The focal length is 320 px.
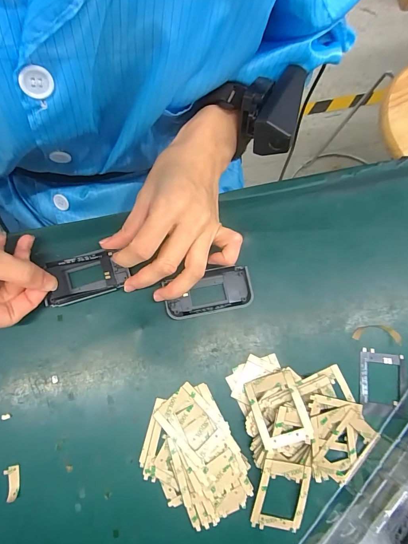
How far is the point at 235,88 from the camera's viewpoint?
11.10 inches

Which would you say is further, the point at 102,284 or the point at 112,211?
the point at 112,211

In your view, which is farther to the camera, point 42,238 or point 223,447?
point 42,238

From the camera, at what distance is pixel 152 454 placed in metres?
0.247

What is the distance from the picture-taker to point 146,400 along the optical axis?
0.843ft

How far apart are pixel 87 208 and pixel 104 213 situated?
0.020 metres

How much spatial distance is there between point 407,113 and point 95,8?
2.371ft

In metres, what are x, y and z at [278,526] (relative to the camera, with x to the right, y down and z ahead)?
(0.059, 0.202, 0.242)

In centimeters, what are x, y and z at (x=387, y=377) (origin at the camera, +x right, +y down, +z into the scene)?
(15.7, 9.3, 28.0)

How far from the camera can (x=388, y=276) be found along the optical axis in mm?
303

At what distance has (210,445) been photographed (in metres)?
0.246

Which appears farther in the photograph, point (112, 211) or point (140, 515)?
point (112, 211)

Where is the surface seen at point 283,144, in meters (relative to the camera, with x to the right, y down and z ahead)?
(0.061, -0.098, 0.262)

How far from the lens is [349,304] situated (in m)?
0.294

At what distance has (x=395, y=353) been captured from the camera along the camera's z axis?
0.285 meters

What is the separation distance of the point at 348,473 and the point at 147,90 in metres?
0.338

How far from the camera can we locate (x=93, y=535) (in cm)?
23.1

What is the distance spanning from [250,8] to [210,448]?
0.312 m

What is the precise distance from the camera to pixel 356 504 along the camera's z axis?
0.235 metres

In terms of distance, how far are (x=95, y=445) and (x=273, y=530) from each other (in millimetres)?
158

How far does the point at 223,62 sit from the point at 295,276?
18.0cm
